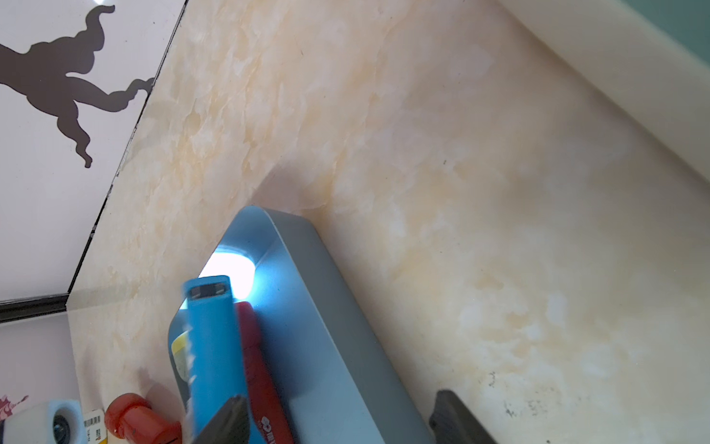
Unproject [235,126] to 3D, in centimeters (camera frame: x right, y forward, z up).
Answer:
(-10.9, 28.8, 8.0)

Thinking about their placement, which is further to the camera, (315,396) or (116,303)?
(116,303)

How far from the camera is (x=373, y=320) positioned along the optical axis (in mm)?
198

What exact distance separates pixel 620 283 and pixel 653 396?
3.9 cm

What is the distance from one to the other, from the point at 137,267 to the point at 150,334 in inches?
3.57

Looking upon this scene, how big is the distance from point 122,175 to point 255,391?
1.390 ft

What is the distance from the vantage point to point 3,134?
39.6 cm

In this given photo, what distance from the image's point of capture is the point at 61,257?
24.61 inches

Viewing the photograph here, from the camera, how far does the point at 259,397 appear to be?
22.7 centimetres

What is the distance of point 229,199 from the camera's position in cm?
29.6

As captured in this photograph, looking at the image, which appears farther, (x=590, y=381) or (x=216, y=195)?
(x=216, y=195)

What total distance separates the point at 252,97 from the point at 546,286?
0.815 ft

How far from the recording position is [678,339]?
4.69 inches

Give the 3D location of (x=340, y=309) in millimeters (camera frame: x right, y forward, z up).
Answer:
(-9, 189, -48)

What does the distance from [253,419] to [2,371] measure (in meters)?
0.807

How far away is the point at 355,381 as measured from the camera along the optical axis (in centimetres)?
16.0

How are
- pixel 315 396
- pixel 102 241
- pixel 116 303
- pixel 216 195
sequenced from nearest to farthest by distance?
pixel 315 396
pixel 216 195
pixel 116 303
pixel 102 241

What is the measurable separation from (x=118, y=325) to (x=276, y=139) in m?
0.454

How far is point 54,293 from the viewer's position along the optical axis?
717 millimetres

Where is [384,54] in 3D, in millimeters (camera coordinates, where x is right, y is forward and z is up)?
(17, 194, 92)

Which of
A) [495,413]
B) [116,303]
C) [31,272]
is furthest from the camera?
[31,272]

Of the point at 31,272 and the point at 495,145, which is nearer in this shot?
the point at 495,145

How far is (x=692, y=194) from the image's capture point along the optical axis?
0.385ft
